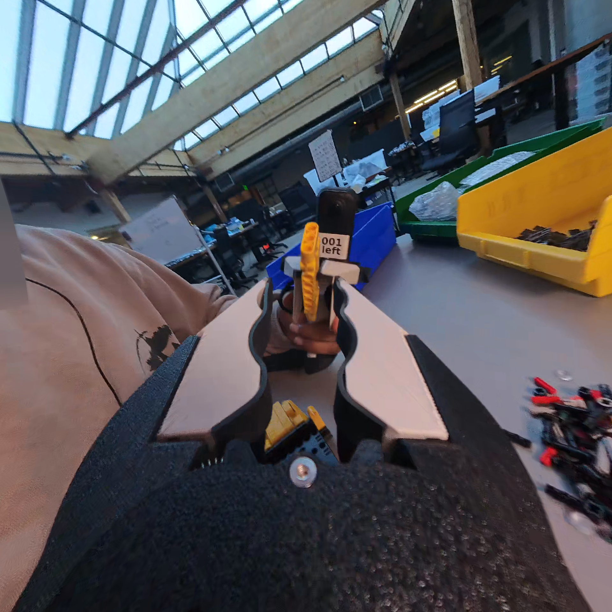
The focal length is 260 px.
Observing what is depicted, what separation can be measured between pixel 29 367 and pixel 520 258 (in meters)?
0.474

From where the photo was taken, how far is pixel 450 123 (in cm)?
319.2

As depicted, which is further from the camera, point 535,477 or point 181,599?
point 535,477

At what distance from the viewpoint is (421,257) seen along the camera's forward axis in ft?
1.702

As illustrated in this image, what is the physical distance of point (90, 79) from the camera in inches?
170.50

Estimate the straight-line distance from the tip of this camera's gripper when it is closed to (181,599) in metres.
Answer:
0.130

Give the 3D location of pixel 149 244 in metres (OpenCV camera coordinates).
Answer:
(-1.808, -0.713, 2.969)

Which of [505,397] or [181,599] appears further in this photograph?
[505,397]

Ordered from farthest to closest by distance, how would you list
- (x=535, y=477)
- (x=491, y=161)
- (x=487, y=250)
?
(x=491, y=161), (x=487, y=250), (x=535, y=477)

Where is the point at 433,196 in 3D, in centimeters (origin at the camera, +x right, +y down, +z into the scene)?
(23.0, -19.7, 46.2)

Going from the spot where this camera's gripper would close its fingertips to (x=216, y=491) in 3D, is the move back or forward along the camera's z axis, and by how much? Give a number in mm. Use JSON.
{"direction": "back", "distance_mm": 104}

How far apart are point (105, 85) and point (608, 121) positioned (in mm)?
7468

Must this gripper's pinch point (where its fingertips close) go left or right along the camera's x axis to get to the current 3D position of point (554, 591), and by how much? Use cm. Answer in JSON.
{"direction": "right", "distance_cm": 3.9}

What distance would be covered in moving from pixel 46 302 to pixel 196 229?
3032 millimetres

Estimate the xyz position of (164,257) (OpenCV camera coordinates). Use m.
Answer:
(-1.664, -0.569, 3.023)

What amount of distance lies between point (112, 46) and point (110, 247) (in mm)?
6357

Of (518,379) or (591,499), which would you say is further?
(518,379)

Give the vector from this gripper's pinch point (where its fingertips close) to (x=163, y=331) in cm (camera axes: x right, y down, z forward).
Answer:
(-17.8, 4.6, 16.8)

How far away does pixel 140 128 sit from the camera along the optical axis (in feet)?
15.106

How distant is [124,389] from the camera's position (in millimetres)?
232

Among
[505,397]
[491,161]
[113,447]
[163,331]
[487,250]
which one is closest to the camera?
[113,447]

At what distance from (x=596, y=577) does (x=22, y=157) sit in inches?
248.95

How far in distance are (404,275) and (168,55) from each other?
584.7 cm

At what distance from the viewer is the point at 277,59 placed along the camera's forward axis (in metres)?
4.135

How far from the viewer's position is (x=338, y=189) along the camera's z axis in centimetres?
28.5

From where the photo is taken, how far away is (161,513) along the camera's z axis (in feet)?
0.150

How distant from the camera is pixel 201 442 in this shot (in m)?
0.061
